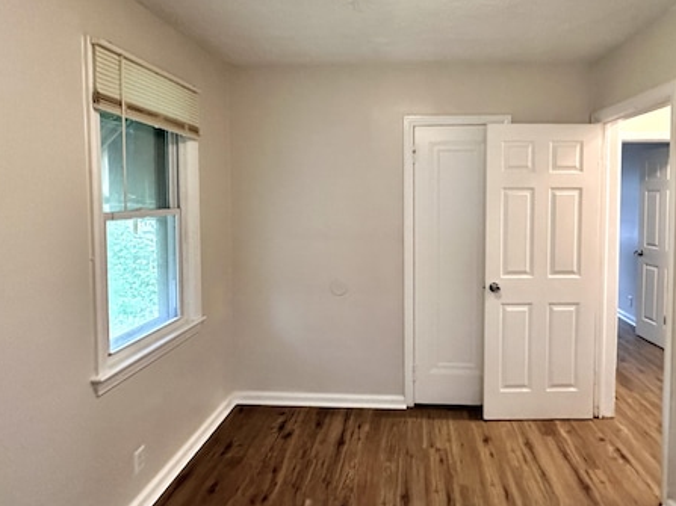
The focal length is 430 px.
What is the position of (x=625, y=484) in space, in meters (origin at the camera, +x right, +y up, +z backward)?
(1.49, -1.19, -2.11)

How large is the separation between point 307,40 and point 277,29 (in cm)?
20

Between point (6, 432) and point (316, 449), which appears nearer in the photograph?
point (6, 432)

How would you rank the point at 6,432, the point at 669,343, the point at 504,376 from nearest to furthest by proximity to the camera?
the point at 6,432 < the point at 669,343 < the point at 504,376

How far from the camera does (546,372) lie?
2729 mm

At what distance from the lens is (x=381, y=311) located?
302 cm

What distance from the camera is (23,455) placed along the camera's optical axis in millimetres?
1590

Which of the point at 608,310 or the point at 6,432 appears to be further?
the point at 608,310

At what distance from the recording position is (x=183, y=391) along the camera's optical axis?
260cm

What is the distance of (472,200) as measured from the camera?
2831mm

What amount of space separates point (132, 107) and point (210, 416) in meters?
1.94

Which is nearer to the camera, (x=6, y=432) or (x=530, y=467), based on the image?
(x=6, y=432)

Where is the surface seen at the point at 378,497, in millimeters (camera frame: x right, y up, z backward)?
(218, -1194, -2172)

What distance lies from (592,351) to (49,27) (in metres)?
3.21

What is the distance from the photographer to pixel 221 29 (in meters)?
2.30

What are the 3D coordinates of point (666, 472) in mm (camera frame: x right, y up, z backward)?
(1557, -1036, -1910)

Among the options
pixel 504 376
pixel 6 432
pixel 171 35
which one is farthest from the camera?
pixel 504 376

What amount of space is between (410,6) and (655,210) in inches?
146

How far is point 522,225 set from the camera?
263cm

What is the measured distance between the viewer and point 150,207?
237 centimetres

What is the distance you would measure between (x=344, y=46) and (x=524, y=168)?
1.34m

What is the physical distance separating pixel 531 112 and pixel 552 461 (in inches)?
84.4

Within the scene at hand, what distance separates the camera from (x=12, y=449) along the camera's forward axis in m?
1.55
